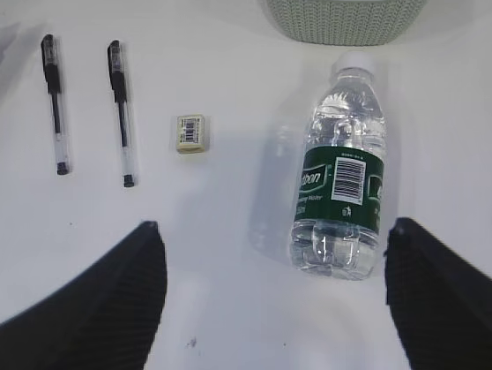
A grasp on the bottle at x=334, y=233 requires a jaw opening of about 5.6 cm.
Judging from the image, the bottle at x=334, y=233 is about 17.5 cm long.
